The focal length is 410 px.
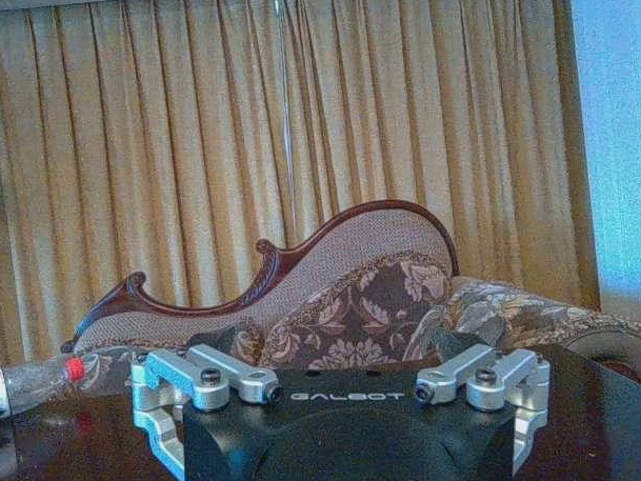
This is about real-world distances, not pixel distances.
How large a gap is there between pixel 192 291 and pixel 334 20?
1.71 meters

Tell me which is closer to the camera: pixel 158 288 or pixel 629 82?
pixel 629 82

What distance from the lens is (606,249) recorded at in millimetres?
1882

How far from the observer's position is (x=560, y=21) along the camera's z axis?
2.30 m

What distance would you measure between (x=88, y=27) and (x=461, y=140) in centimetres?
214.8

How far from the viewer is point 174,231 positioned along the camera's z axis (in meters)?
2.23

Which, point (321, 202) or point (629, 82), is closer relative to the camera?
point (629, 82)

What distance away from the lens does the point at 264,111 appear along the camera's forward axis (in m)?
2.24

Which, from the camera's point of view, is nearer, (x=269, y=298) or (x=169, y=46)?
(x=269, y=298)

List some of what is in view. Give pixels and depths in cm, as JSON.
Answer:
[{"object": "bottle", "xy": [28, 387], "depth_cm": 50.7}]

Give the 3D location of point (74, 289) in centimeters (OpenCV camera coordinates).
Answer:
(-136.8, 27.5, 225.2)

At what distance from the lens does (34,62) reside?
219.3 cm

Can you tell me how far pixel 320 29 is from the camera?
2.28m

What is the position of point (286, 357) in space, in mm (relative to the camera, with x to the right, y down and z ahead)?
(-119, 413, 1451)

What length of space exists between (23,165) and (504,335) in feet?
8.16

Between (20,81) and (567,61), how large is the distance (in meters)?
3.01

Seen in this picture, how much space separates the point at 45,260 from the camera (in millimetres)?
2234

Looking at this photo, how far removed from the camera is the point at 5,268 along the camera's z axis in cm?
221.0
